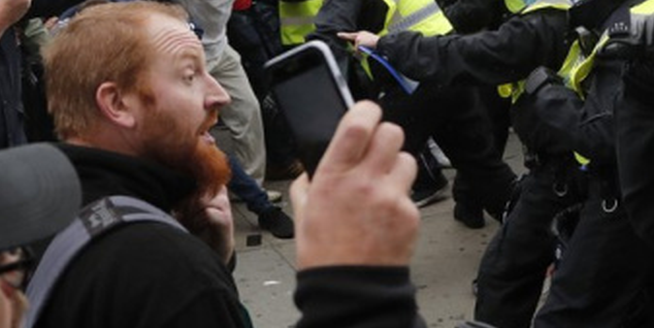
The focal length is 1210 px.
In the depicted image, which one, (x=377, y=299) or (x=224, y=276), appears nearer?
(x=377, y=299)

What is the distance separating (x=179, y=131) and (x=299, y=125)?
80 centimetres

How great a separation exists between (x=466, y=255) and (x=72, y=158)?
489 cm

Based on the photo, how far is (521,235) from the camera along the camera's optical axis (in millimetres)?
5158

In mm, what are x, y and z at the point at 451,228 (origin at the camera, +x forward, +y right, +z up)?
(7644, 784, -403)

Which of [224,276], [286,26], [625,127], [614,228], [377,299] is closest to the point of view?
[377,299]

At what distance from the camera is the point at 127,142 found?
264 cm

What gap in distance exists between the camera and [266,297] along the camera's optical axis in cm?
662

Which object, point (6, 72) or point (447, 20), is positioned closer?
point (6, 72)

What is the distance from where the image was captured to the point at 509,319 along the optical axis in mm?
5219

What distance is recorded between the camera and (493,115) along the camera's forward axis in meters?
7.80

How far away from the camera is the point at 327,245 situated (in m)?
1.44

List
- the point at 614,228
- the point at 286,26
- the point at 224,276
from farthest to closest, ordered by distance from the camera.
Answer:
the point at 286,26 → the point at 614,228 → the point at 224,276

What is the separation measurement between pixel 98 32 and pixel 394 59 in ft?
10.8

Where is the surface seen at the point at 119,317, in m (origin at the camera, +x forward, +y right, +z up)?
(2.18, -0.37, -0.27)

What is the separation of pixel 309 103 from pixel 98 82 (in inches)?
33.5

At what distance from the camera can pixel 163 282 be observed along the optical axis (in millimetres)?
2198

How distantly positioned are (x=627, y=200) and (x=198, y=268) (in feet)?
5.83

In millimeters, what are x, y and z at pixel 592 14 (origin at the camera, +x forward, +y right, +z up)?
(5088, 1131, 635)

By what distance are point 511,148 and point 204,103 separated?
6855mm

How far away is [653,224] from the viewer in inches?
140

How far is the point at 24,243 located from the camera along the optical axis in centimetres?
172

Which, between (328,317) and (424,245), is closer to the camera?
(328,317)
